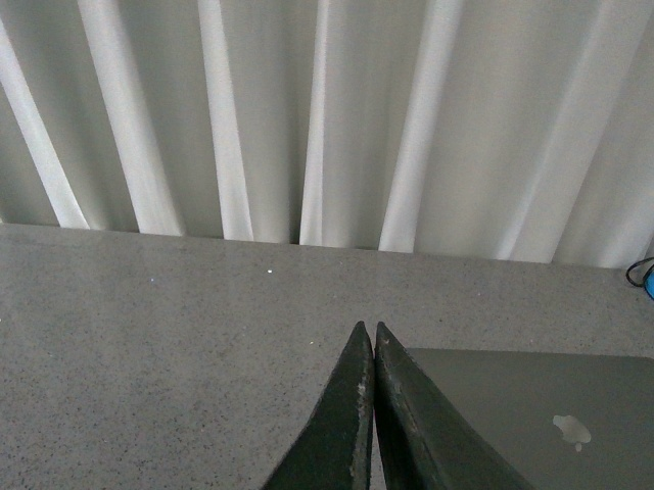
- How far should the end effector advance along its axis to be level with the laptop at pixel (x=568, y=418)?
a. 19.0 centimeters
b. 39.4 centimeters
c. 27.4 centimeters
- a
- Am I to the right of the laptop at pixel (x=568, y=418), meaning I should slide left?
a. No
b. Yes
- a
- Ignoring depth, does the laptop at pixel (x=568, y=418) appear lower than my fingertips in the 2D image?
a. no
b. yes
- b
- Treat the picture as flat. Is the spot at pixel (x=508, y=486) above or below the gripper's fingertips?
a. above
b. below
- b
